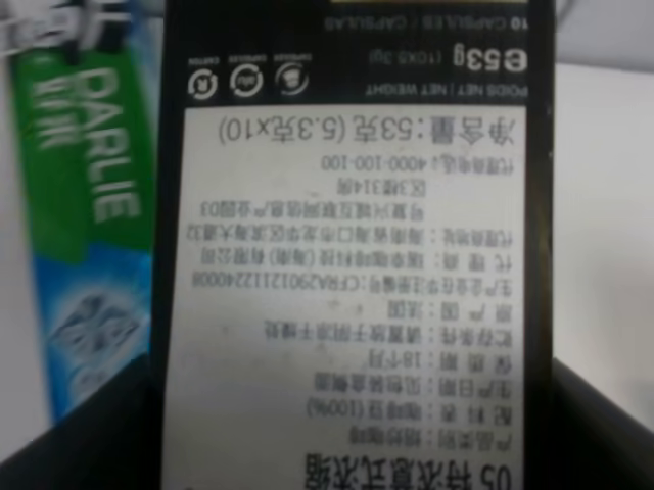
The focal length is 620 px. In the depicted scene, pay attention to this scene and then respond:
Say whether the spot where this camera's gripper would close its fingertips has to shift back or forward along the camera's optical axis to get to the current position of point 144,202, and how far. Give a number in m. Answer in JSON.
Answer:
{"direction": "forward", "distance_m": 0.128}

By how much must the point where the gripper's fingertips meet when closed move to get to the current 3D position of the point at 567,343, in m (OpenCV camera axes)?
(0.105, 0.015, 0.164)

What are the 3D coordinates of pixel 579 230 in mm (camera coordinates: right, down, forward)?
(117, -7, 293)

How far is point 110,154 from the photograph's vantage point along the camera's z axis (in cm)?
25.1

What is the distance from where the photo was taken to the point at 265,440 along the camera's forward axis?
0.101 meters

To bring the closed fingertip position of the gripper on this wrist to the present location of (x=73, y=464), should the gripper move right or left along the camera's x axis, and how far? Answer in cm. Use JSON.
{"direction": "left", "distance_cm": 3.7}

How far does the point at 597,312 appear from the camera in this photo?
0.942ft

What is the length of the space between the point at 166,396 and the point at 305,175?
0.143 feet

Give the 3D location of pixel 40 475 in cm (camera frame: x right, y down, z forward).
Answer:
(-3.7, 2.9, 8.0)

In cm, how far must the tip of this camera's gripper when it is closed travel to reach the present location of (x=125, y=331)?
14.5

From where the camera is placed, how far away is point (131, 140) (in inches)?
9.92

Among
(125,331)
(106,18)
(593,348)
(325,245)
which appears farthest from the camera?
(593,348)

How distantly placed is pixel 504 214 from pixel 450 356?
2.5 cm

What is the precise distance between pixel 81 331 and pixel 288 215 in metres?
0.167

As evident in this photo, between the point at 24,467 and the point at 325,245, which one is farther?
the point at 325,245

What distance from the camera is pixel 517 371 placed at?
0.100 meters

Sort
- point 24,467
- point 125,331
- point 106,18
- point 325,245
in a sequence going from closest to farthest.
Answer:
point 24,467, point 325,245, point 125,331, point 106,18

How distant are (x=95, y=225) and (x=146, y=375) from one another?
0.154 metres

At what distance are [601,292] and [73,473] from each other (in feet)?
0.854

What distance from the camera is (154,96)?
0.877 feet

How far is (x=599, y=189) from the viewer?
0.296 metres

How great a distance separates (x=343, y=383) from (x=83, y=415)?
4.0cm

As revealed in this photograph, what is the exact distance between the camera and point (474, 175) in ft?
0.334

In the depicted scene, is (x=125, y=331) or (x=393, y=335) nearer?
(x=393, y=335)

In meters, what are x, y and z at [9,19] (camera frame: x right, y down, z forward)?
(-0.132, -0.093, 0.259)

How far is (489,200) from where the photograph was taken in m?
0.102
